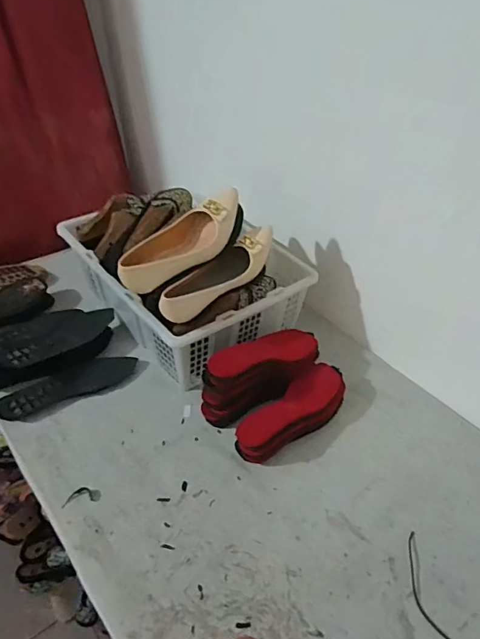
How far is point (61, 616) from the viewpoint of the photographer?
118.6cm

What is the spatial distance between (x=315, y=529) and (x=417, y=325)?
45.0 cm

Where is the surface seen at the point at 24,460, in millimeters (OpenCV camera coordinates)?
(-349, 229, 738)

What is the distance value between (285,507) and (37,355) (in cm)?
53.0

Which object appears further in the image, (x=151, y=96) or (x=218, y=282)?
(x=151, y=96)

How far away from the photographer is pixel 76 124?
4.344ft

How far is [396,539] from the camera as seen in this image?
0.669 m

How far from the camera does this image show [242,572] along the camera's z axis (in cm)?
62.7

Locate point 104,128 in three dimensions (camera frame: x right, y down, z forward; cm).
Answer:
(-38.5, -54.2, 137.8)

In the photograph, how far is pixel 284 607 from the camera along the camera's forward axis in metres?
0.589

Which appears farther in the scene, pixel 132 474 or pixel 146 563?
pixel 132 474

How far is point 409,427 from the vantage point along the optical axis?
0.829 meters

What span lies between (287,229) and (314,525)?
0.741m

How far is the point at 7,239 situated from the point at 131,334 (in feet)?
1.805

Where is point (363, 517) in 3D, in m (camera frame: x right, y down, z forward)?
(0.195, 0.314, 0.697)

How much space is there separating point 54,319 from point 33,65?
0.664 m

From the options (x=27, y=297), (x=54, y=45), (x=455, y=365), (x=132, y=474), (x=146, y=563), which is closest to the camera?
(x=146, y=563)

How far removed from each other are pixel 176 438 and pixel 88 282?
0.466 meters

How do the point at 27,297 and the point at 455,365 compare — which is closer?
the point at 455,365

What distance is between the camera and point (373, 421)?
33.18 inches

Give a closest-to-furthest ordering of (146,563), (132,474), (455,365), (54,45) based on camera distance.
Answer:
1. (146,563)
2. (132,474)
3. (455,365)
4. (54,45)

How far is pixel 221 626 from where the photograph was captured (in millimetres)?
569

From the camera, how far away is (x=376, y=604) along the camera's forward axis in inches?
23.61
